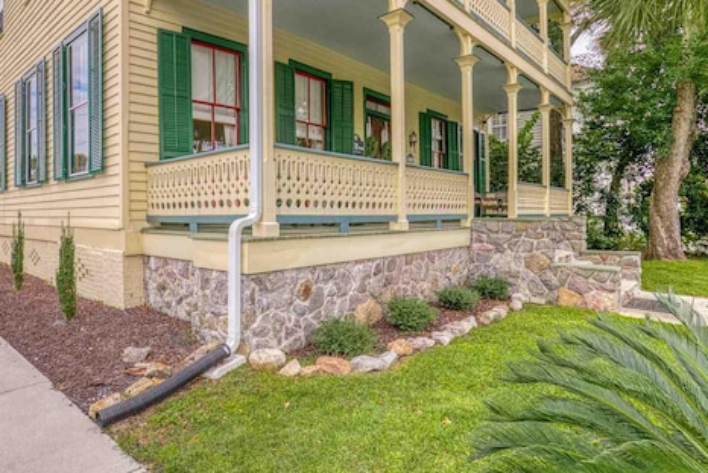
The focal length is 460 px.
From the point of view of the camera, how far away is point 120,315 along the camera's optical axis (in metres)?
5.34

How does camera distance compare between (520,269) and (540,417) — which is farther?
(520,269)

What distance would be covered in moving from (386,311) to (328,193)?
1.75 meters

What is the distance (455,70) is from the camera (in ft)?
32.7

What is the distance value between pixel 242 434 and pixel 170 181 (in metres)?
3.30

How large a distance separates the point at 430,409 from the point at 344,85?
22.0ft

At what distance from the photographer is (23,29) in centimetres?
823

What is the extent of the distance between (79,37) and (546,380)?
7.15 meters

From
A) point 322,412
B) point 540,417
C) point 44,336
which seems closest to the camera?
point 540,417

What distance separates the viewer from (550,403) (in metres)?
2.08

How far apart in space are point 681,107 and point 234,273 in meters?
12.2

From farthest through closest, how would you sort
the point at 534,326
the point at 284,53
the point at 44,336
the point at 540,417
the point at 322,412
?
the point at 284,53 > the point at 534,326 > the point at 44,336 > the point at 322,412 > the point at 540,417

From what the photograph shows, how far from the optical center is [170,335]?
4.82 m

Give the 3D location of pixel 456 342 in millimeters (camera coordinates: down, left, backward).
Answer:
(1156, -1100, -5284)

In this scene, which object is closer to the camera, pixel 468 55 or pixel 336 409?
pixel 336 409

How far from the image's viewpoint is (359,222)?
17.5ft

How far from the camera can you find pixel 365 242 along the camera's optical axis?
5.43 m

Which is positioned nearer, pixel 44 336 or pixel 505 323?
pixel 44 336

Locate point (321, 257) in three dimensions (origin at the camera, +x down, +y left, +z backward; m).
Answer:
(0.21, 0.36, -4.81)

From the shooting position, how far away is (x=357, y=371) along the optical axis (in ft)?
13.9

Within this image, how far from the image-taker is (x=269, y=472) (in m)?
2.63

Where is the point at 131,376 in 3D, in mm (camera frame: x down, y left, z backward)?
(1217, 1951, -3897)

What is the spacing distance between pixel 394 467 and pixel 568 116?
442 inches
